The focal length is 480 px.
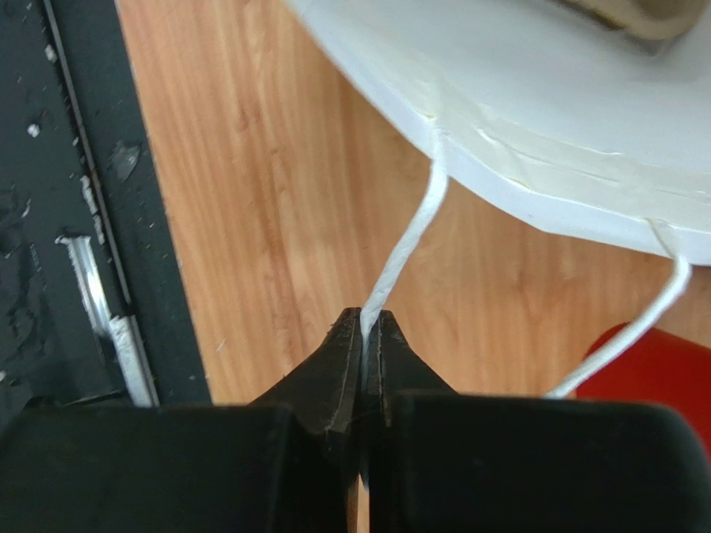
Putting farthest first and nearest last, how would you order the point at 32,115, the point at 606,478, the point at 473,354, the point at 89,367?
1. the point at 473,354
2. the point at 89,367
3. the point at 32,115
4. the point at 606,478

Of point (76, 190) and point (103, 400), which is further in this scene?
point (103, 400)

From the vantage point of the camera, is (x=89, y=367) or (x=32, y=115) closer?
(x=32, y=115)

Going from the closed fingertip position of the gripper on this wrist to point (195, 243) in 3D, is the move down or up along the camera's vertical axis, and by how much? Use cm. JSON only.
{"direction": "up", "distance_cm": 3.2}

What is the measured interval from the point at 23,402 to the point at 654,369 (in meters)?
0.440

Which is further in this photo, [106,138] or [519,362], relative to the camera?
[519,362]

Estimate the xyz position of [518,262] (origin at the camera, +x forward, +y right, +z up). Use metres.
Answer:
(0.379, 0.131, 0.003)

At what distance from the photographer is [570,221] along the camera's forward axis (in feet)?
0.448

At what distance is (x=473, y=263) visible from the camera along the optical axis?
36.8 centimetres

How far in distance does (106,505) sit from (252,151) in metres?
0.298

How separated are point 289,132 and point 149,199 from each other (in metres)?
0.099

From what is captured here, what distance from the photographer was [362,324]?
12.6cm

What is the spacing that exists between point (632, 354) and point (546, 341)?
67 millimetres

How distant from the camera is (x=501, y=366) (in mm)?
394

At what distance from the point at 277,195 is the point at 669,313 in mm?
370

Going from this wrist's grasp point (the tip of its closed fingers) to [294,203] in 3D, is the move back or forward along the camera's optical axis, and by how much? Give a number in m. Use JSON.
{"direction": "forward", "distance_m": 0.174}

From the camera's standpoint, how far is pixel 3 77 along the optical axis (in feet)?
0.871

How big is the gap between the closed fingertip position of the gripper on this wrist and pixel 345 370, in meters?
0.057

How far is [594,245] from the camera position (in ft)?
1.294

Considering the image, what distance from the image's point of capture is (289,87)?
308 mm

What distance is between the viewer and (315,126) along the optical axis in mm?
317

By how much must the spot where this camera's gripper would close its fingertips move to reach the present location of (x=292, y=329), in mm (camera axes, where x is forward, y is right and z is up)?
(191, -47, -28)

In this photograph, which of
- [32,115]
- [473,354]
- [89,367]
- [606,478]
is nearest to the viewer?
[606,478]

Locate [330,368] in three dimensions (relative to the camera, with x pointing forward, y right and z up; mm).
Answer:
(95, -5, -20)

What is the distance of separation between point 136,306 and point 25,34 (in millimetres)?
167

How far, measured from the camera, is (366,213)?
338mm

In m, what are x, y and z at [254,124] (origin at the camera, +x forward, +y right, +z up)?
(0.307, -0.065, 0.091)
